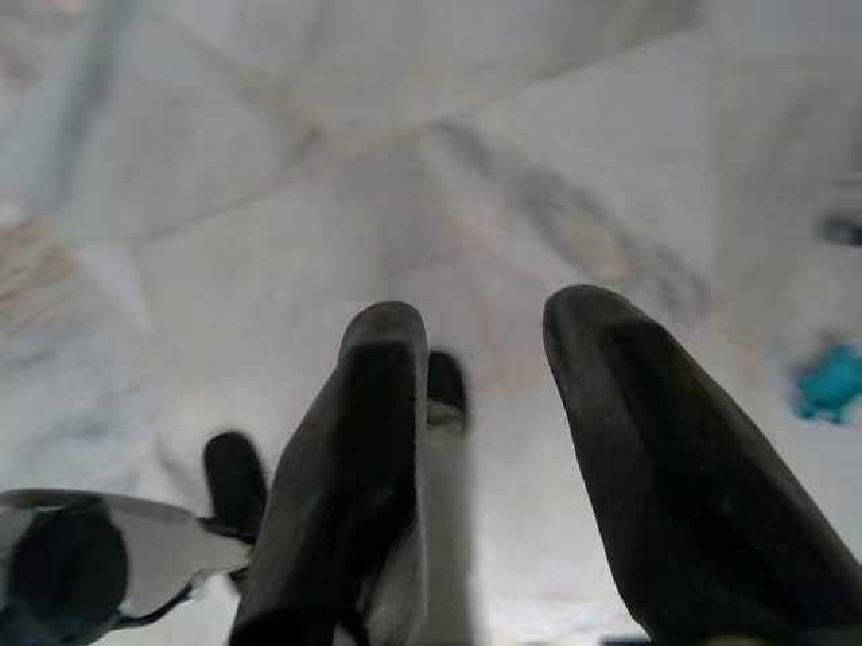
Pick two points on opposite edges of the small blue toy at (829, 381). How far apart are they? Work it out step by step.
Real span ≈ 7.3 cm
Edge pixels: (829, 351), (829, 417)
Span in the image = 417 - 351 = 66 px
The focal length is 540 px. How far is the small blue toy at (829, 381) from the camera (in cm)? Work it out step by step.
Distance = focal length × real span / span in the image = 540 × 7.3 / 66 = 59.7 cm
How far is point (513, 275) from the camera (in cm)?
63.6
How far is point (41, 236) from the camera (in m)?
0.690
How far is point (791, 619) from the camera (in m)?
0.086
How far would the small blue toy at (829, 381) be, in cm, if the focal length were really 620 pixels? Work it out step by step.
Distance = focal length × real span / span in the image = 620 × 7.3 / 66 = 68.6 cm
